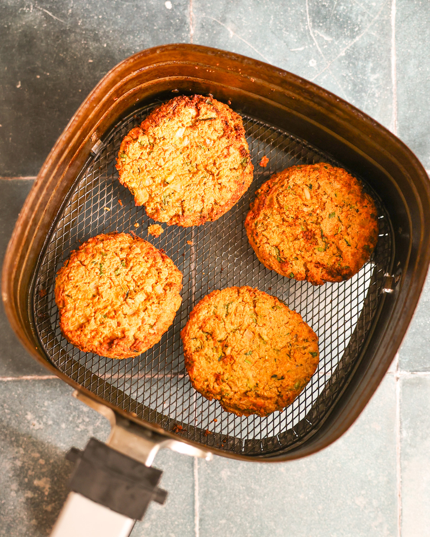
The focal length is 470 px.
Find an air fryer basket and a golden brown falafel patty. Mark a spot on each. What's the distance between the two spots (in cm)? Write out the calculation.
Air fryer basket: pixel (208, 274), depth ~ 28.9 cm
Golden brown falafel patty: pixel (248, 351), depth ~ 26.0 cm
Difference in the image plane ~ 4.8 cm
Depth difference = 28.9 - 26.0 = 2.9 cm
Straight-line distance = sqrt(difference in the image plane**2 + depth difference**2) = sqrt(4.8**2 + 2.9**2) = 5.6 cm
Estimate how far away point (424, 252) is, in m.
0.240
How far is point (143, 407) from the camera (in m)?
0.280
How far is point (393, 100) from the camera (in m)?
0.297
